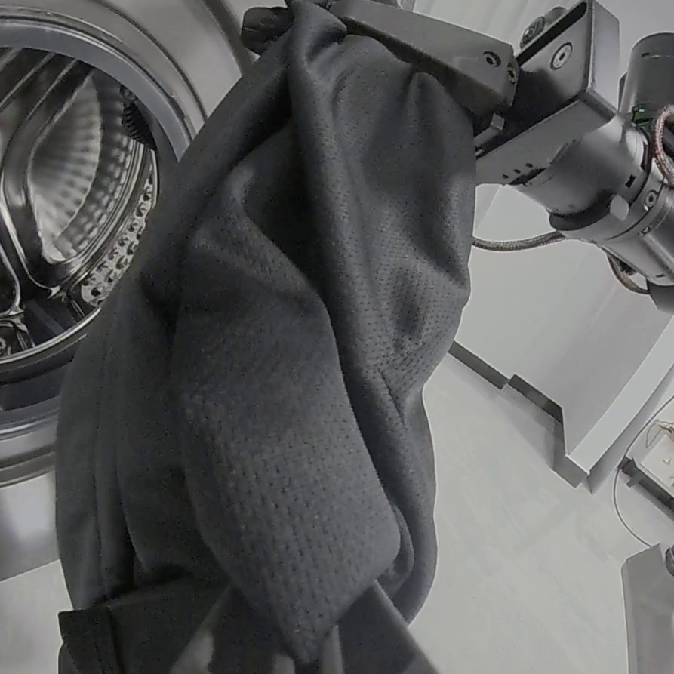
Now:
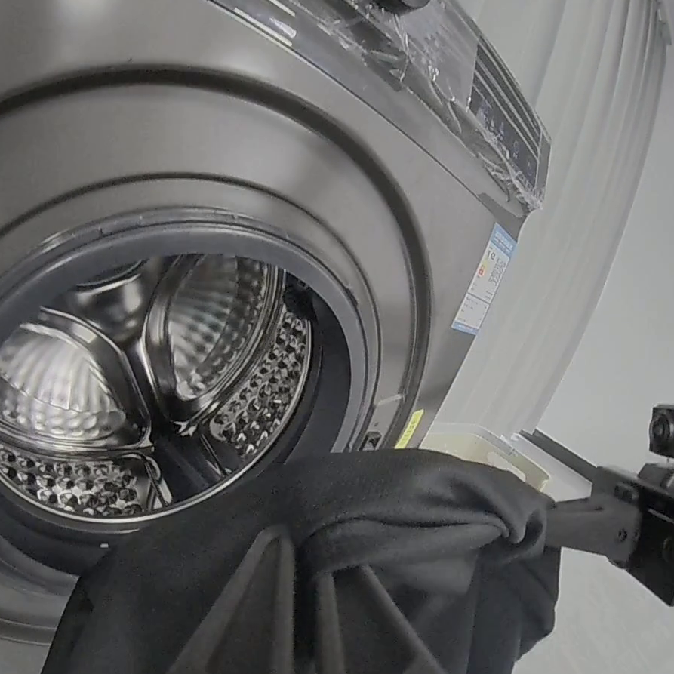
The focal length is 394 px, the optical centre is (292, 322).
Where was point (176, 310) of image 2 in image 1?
[38, 169]
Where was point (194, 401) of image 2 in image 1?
[62, 264]
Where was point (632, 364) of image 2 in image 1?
[517, 259]
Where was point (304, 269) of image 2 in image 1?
[126, 74]
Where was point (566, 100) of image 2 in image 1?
out of view
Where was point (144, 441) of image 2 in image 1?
[14, 308]
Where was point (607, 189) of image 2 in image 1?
hidden
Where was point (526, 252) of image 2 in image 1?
hidden
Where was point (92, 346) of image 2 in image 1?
out of view
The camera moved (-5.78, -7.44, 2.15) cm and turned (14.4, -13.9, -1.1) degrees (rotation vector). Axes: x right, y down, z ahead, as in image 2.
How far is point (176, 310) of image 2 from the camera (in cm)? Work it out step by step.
In image 1: (38, 169)
Lens distortion: too large to triangulate
Depth by eye ≈ 56.1 cm
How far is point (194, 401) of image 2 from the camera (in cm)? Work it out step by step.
In image 1: (62, 264)
Lens distortion: too large to triangulate
Depth by eye ≈ 63.0 cm
